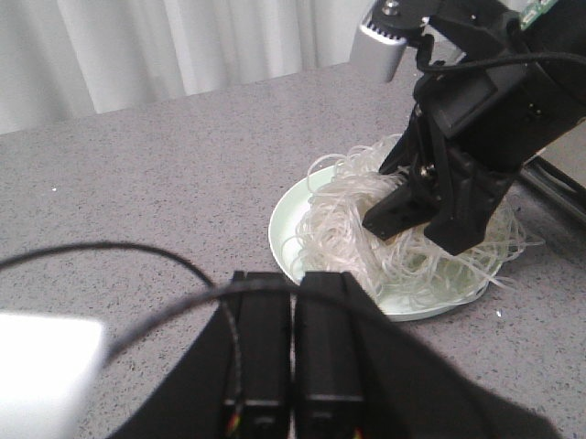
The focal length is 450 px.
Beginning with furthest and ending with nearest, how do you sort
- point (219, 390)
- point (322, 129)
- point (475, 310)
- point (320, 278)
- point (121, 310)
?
1. point (322, 129)
2. point (121, 310)
3. point (475, 310)
4. point (320, 278)
5. point (219, 390)

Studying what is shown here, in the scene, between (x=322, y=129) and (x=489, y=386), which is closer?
(x=489, y=386)

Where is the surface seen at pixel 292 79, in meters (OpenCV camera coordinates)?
(-0.002, -0.175, 0.654)

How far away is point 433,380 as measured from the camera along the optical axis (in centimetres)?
7.0

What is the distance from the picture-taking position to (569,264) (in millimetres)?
328

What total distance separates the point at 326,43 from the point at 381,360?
656mm

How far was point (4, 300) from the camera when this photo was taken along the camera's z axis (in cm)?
36.3

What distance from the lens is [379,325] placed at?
0.09 meters

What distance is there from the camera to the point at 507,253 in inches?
12.84

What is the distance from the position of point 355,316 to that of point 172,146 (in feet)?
1.56

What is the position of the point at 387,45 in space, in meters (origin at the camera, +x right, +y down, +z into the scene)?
(0.047, -0.078, 0.227)

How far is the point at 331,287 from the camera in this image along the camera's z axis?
0.353 feet

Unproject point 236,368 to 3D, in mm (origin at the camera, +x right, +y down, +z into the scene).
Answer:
(-10, 28, 76)

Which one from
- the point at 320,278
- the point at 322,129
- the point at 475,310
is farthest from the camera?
the point at 322,129

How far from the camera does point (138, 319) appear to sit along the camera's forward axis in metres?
0.33

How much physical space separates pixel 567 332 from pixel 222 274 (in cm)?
24.2

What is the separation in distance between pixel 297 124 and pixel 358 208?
263 millimetres

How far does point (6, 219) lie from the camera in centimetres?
45.3

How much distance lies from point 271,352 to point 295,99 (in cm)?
54.3

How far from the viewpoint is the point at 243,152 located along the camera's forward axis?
50.5cm

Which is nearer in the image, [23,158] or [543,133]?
[543,133]

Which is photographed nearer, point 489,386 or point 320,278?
point 320,278

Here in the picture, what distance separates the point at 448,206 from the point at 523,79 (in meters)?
0.07
